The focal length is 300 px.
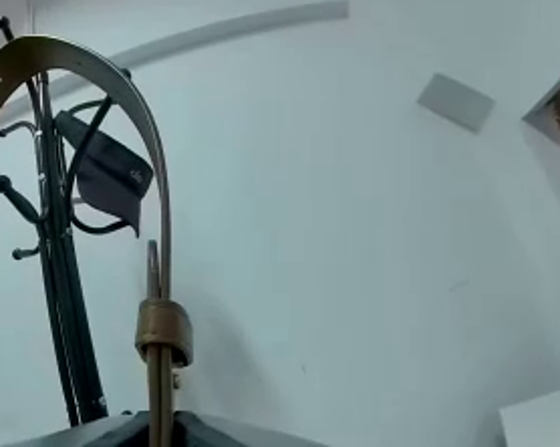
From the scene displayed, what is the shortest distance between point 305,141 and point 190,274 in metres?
0.514

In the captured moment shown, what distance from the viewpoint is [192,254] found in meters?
0.757

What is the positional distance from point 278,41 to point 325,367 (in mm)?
1083

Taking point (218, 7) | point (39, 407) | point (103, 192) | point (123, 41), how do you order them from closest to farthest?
1. point (103, 192)
2. point (39, 407)
3. point (123, 41)
4. point (218, 7)

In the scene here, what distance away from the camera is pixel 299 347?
0.719 m

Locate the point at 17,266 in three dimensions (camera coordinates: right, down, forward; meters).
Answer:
(-0.737, 0.110, 0.642)

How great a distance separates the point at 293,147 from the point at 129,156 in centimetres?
56.8

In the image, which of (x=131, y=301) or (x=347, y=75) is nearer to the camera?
(x=131, y=301)

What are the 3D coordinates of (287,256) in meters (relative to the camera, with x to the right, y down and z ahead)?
(0.019, 0.084, 0.796)

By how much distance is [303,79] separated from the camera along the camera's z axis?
1.035 meters

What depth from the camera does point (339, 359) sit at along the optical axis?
72.4cm

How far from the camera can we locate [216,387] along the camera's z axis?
65.0cm

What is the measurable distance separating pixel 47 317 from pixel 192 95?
2.706ft

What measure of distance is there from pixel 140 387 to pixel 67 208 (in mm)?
495

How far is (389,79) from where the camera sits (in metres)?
1.093

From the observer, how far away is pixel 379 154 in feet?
3.150

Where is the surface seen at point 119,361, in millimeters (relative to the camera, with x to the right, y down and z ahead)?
(-376, 343, 624)

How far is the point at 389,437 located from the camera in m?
0.675

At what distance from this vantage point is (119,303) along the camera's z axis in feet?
2.221

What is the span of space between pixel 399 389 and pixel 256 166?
692mm

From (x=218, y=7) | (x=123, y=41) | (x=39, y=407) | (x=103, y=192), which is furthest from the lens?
(x=218, y=7)

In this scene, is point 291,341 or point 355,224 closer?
point 291,341
